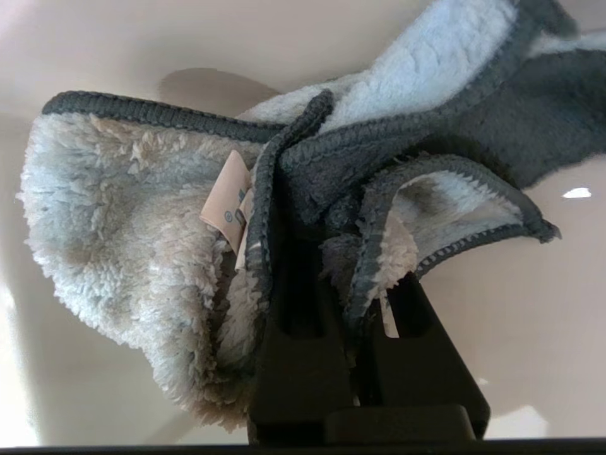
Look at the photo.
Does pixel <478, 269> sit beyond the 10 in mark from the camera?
No

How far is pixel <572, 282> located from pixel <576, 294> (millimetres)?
Straight line: 5 mm.

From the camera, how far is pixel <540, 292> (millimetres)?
150 mm or so.

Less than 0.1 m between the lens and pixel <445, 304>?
No

